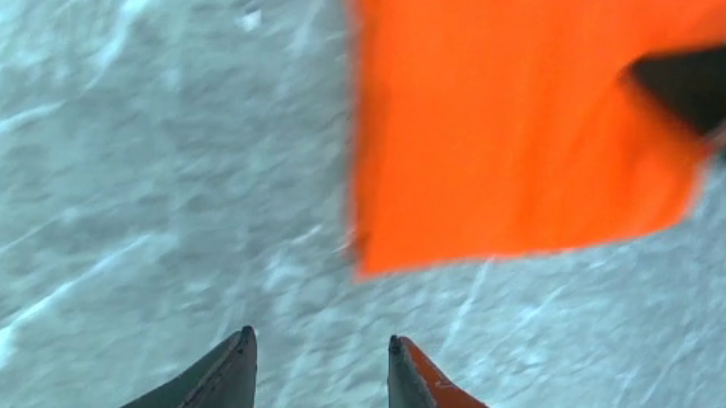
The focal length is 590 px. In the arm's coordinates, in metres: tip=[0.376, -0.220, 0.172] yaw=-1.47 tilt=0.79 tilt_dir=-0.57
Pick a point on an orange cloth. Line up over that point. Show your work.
Orange cloth: pixel (508, 142)
Going straight down, the gripper lands at: (155, 228)
Gap right in the image ≈ 0.201 m
Gap up in the image ≈ 0.035 m
Image right, in the arm's axes = (cos(yaw), sin(yaw)) = (cos(-1.47), sin(-1.47)) = (0.101, -0.995)
Image up, in the arm's axes = (-sin(yaw), cos(yaw)) = (0.995, 0.101)
Move = gap right · image right + gap up · image up = 0.201 · (0.101, -0.995) + 0.035 · (0.995, 0.101) = (0.055, -0.196) m
New position = tip + move = (0.376, -0.220) + (0.055, -0.196) = (0.431, -0.416) m
Length of the move = √(0.055² + (-0.196)²) = 0.204 m
Lined up before moving (within 0.02 m)? 0.204 ≥ 0.02, so no
